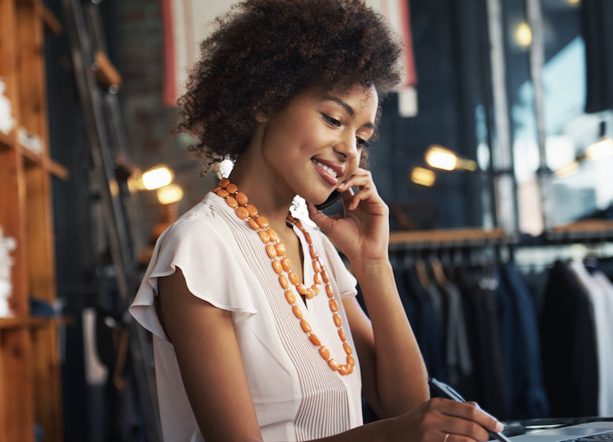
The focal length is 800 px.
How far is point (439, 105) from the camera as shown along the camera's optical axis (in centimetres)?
435

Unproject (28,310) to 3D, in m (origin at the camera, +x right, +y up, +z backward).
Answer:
(-1.12, -0.36, -3.21)

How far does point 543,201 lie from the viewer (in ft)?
13.0

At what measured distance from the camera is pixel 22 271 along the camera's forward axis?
3.15m

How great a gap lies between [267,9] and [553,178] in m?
3.05

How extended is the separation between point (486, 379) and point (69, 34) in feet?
7.18

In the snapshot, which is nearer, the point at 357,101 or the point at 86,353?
the point at 357,101

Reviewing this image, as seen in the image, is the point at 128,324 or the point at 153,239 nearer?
the point at 128,324

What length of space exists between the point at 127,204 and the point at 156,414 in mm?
979

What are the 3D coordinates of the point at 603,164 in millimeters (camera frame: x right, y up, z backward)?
(1557, 297, -4218)

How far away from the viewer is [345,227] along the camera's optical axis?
1587 millimetres

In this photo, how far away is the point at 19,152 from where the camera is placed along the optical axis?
3.19 metres

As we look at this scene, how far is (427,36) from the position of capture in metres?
4.40

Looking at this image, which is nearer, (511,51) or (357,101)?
(357,101)

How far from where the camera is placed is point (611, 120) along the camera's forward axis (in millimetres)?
4217

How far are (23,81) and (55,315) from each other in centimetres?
107

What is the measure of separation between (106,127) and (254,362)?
106 inches

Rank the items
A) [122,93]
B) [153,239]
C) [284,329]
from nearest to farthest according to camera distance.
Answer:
[284,329]
[153,239]
[122,93]

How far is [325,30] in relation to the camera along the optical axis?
146cm

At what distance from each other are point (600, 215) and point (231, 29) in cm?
278

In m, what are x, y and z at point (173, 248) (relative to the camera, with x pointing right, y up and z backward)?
(-0.21, -0.04, -1.25)

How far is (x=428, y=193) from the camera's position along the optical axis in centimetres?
425

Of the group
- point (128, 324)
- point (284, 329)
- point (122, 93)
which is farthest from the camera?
point (122, 93)
